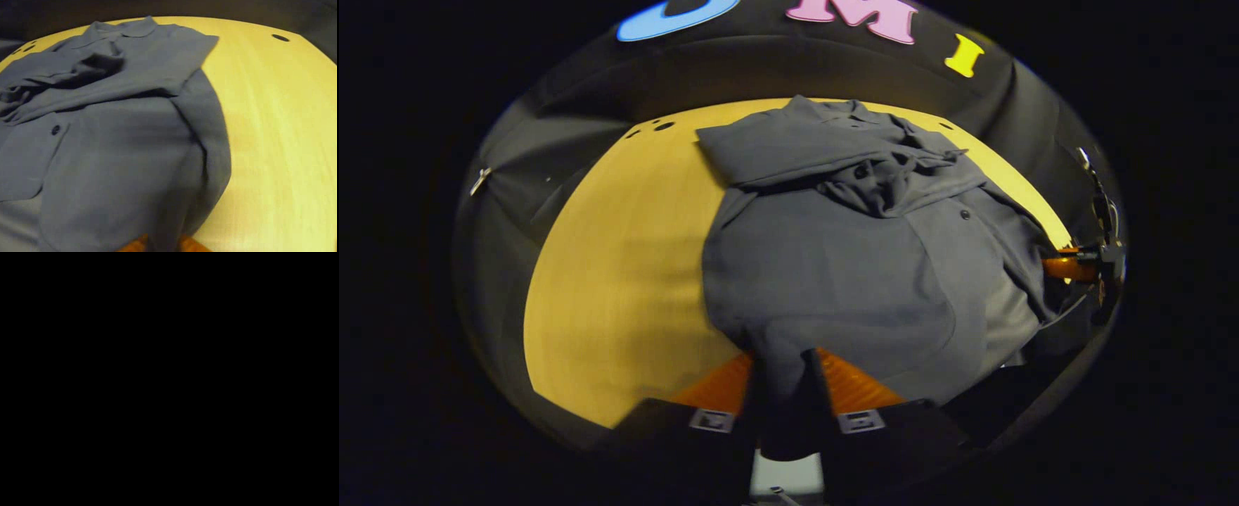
Q: Check the photo: how much farther is point (157,45) than point (100,183)?
A: The additional distance from the camera to point (157,45), beyond point (100,183), is 20.1cm.
Q: the garment located at (109,158) further than 10cm from cam
(Y/N)
A: Y
Q: How far apart, point to point, are point (184,221) and point (100,183)?
A: A straight line from point (184,221) to point (100,183) would be 7.9cm long.
Q: Distance of point (177,227) from the lens?
A: Point (177,227) lies at roughly 12.2cm from the camera.
Q: Which is farther out, point (275,127) or point (19,236)?
A: Of point (275,127) and point (19,236), the camera is farther from point (275,127).
Q: Need depth of point (190,40) from the camera.
A: Point (190,40) is at a depth of 35.5cm.
Q: Between the garment located at (109,158) and point (177,227), what's the distance?
A: The vector from the garment located at (109,158) to point (177,227) has a length of 9.3cm.
